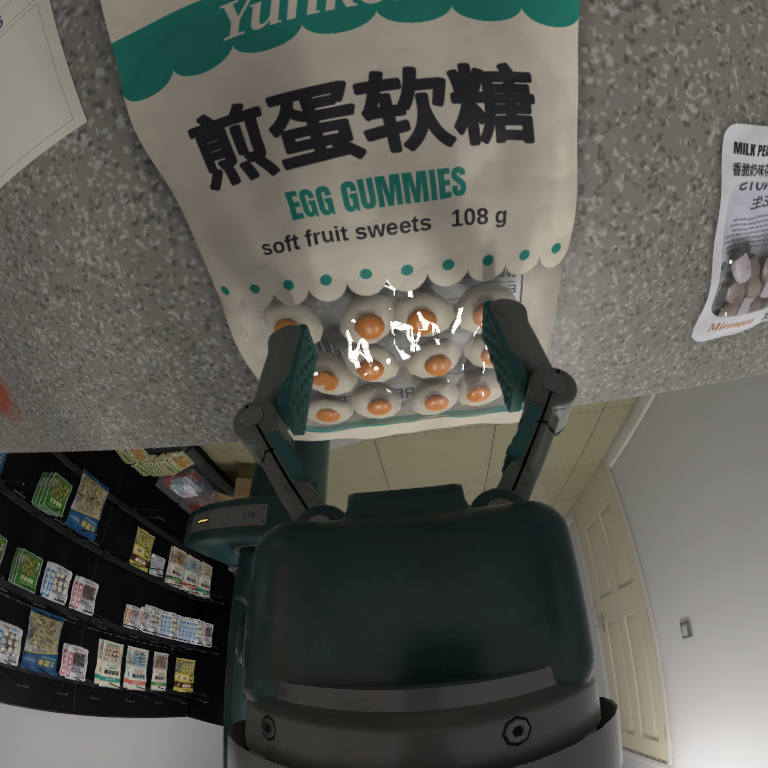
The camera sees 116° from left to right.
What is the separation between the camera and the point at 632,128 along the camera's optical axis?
3.65 inches

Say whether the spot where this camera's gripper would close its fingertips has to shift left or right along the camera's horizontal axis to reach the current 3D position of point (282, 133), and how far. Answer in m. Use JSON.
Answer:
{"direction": "left", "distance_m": 0.032}

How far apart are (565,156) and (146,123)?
130 millimetres

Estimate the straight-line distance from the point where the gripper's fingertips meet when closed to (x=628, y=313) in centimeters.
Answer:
12.3

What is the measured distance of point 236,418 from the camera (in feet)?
0.312

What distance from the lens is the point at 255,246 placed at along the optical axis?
111mm

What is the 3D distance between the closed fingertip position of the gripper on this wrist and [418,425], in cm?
8.9

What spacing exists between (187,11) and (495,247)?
0.122 metres

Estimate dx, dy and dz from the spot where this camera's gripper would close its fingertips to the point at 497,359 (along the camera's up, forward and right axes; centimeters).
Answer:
(-0.7, -1.1, 2.9)

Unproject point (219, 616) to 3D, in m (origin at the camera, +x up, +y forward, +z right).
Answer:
(-1.493, 1.953, -1.056)

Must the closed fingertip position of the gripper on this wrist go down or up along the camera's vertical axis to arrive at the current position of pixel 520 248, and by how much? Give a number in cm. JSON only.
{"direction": "up", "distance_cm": 3.0}

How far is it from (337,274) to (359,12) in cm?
8.2

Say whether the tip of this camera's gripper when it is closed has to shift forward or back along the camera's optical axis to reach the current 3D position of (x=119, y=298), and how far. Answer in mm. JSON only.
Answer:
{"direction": "forward", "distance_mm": 23}

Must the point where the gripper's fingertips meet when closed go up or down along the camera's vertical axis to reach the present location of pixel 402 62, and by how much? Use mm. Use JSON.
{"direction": "up", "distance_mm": 69}

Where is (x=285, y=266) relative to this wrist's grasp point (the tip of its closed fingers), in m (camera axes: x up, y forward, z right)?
(0.024, -0.002, -0.037)

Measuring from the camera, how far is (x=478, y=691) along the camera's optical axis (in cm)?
3.5

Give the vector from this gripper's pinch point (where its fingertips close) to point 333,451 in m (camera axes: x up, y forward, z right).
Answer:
(-0.365, 1.814, -0.267)

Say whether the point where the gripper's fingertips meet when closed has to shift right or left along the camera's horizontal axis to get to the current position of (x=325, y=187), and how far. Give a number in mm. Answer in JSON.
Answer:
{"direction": "left", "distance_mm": 21}

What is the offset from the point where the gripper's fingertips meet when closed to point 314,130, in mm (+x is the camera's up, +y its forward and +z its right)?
(55, -33, -23)

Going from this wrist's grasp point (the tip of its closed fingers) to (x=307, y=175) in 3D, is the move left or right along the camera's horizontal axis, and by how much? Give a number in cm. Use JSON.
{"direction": "left", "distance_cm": 2.6}
